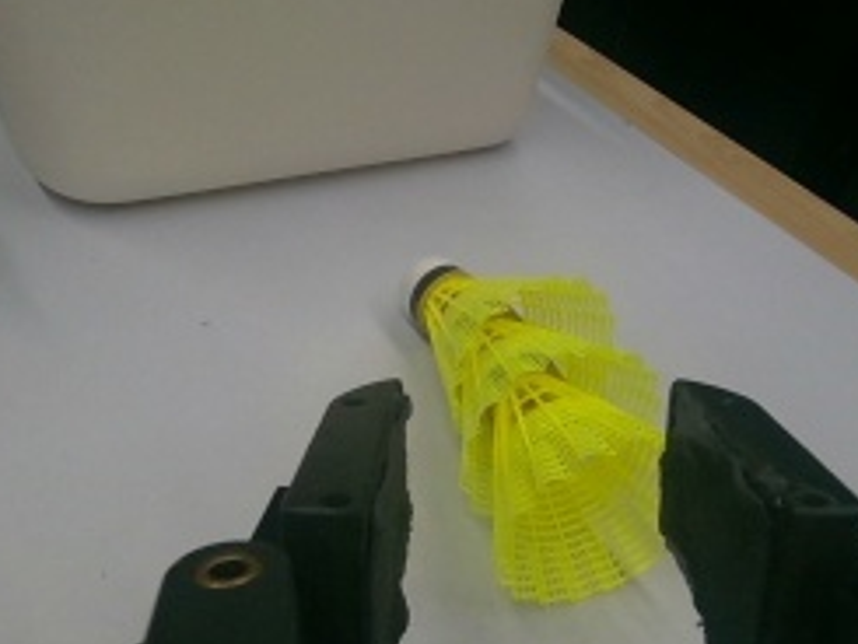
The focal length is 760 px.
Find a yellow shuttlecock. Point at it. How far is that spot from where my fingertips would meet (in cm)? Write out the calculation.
Where the fingertips would meet: pixel (531, 436), depth ≈ 11.2 cm
Yellow shuttlecock: pixel (544, 432), depth ≈ 20.6 cm
Ahead = object depth - fingertip depth = 20.6 - 11.2 = 9.4 cm
Right of the fingertips ≈ 1.1 cm
Down from the fingertips ≈ 0.4 cm
Distance = √(ahead² + right² + down²) = √(9.4² + 1.1² + 0.4²) = 9.5 cm
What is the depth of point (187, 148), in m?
0.301
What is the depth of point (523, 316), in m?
0.236
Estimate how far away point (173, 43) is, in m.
0.268
